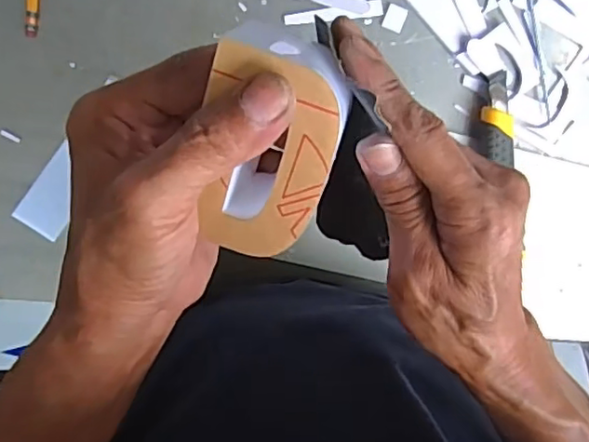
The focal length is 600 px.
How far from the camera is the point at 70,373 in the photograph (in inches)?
9.81

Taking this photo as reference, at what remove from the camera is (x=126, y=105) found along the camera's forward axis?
24.0 centimetres

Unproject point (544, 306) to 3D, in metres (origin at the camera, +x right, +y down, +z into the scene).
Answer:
(0.224, 0.076, 0.529)

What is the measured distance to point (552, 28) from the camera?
0.476 metres

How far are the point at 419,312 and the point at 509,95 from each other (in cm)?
30.3

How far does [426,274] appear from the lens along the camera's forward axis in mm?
239

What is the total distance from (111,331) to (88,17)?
31.5 cm

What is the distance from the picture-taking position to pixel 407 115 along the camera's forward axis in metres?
0.226

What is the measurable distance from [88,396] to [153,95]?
12.8cm

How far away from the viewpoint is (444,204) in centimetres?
23.0

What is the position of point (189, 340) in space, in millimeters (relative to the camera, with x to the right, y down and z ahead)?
(-57, 65, 344)

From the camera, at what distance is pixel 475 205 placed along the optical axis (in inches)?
8.85

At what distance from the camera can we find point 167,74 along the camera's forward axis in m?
0.244

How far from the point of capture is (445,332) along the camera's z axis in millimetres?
253

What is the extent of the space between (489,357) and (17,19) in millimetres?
421

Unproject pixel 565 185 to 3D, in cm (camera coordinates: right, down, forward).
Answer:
(23.6, -3.1, 50.4)

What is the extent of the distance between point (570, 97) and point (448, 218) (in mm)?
330
